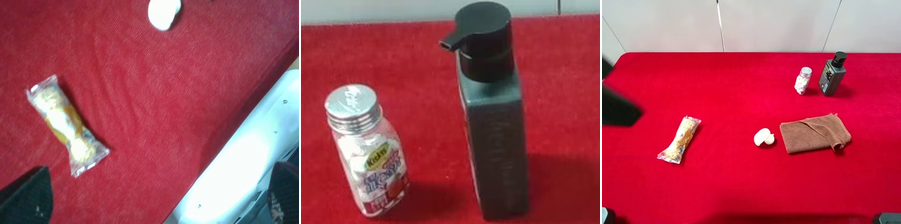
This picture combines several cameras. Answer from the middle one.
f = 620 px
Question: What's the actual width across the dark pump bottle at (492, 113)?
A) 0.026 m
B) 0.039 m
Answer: B)

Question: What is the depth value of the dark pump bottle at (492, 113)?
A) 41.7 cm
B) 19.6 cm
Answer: A)

